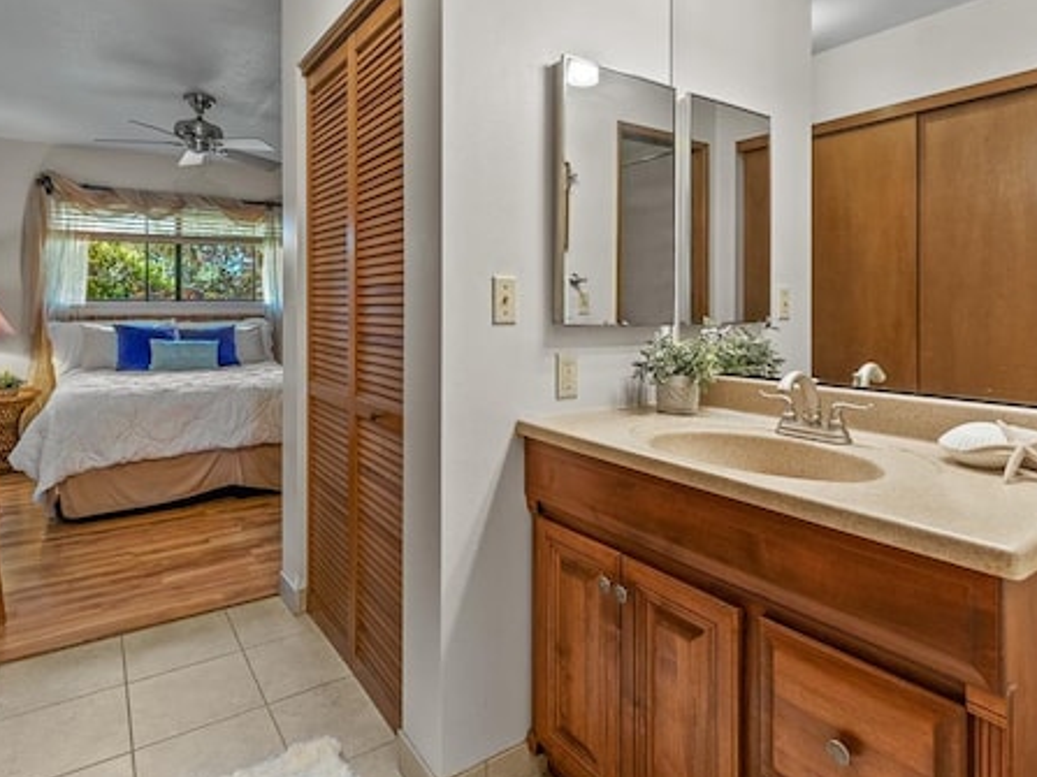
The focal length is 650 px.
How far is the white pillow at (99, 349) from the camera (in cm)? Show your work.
Edges: (96, 324), (96, 370)
Physical size ~ 35.0 cm
Size in the image = 370 - 324 = 46 px
Depth = focal length * physical size / size in the image = 650 * 35.0 / 46 = 494.6 cm
